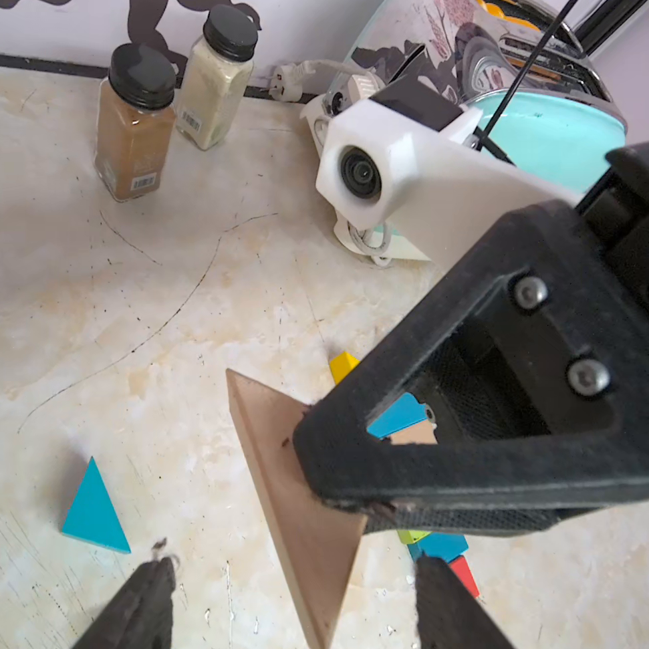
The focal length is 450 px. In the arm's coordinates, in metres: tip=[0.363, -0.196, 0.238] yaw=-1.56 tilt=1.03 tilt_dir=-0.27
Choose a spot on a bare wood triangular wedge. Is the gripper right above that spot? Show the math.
Bare wood triangular wedge: at (299, 504)
Where the gripper would land: (285, 586)
Error right in the image ~ -0.002 m
Error up in the image ~ 0.014 m
Image right, in the arm's axes = (cos(yaw), sin(yaw)) = (cos(-1.56), sin(-1.56)) = (0.011, -1.000)
Image up, in the arm's axes = (-sin(yaw), cos(yaw)) = (1.000, 0.011)
Move = error right * image right + error up * image up = -0.002 * (0.011, -1.000) + 0.014 * (1.000, 0.011) = (0.014, 0.002) m
Goal = tip + move = (0.363, -0.196) + (0.014, 0.002) = (0.377, -0.194) m
Length of the move = sqrt(0.014**2 + 0.002**2) = 0.014 m
Lined up (within 0.02 m)? 0.014 < 0.02, so yes
